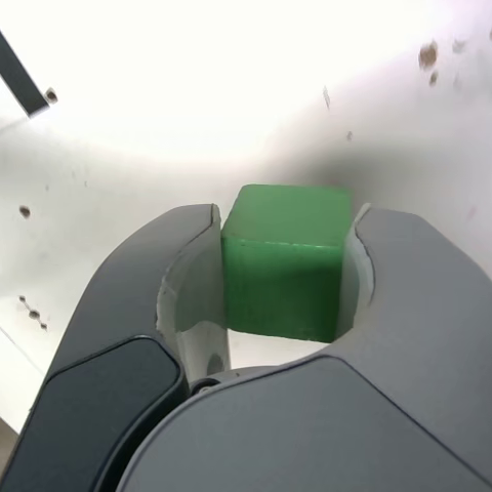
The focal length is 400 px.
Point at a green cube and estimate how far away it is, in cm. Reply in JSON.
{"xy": [290, 301], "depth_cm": 12.0}
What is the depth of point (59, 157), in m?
0.307
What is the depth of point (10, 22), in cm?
26.0
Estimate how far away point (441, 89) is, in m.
0.256
